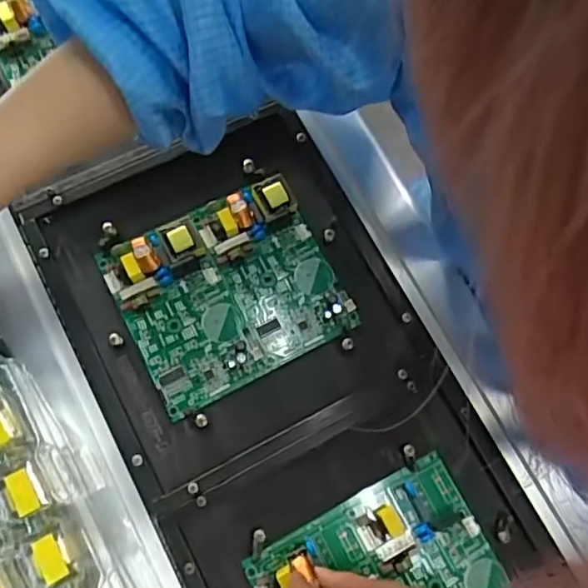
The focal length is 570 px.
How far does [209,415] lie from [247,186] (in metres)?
0.172

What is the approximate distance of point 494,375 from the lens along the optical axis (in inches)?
16.42

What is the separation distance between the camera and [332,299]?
0.421m

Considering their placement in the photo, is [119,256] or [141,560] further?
[119,256]

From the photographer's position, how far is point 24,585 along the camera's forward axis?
12.34 inches

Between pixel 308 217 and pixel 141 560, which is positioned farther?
pixel 308 217

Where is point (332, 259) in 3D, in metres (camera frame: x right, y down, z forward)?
(0.029, -0.026, 0.424)

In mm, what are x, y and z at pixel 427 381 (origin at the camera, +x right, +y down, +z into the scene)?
(94, 62, 400)

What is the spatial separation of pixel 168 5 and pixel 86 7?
4.0 cm

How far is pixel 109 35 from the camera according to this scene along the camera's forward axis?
27.7 cm

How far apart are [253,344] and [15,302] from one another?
179mm

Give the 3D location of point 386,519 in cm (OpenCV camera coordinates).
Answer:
(6.3, 15.3, 38.4)

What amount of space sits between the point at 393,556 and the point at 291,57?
1.048 feet

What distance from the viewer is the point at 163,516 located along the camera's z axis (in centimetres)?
37.6

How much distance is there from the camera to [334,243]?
422mm

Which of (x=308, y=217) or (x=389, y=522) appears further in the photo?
(x=308, y=217)

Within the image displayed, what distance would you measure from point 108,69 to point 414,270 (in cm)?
27.6

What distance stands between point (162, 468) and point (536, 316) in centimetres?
28.0

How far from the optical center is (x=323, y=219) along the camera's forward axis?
0.423 metres

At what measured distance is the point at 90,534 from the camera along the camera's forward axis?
34.7 centimetres

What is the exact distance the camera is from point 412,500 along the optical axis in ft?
1.278
